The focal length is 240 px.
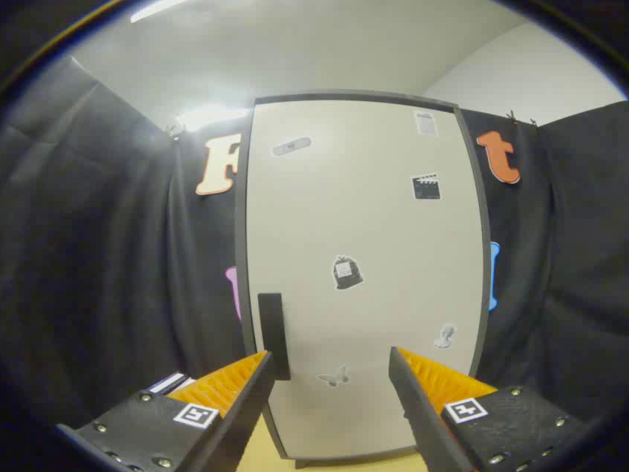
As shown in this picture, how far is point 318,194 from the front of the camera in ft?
1.08

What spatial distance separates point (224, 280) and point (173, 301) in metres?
0.29

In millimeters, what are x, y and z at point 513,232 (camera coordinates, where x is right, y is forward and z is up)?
(799, 743, 40)

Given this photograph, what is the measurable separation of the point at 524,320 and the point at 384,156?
1.05 m

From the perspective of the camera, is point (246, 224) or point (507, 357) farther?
point (507, 357)

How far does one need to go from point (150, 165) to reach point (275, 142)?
2.673 ft

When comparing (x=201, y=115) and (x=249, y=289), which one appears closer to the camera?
(x=249, y=289)

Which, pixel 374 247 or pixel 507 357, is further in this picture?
pixel 507 357

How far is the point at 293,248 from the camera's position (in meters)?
0.32

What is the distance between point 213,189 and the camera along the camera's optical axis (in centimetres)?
87.6

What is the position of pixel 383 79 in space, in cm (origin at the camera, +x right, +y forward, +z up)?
(52.4, 154.9, 150.6)

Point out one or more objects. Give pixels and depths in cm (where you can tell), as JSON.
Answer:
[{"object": "narrow black vertical handle", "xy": [273, 333], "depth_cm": 30.8}, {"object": "black cloth wall", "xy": [75, 263]}]

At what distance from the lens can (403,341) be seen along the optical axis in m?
0.30

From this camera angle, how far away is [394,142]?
1.085ft

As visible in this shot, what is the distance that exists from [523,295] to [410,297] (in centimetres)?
87.7

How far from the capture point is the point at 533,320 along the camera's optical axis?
68.7 centimetres

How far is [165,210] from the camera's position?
0.92m

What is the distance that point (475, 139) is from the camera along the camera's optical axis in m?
0.78
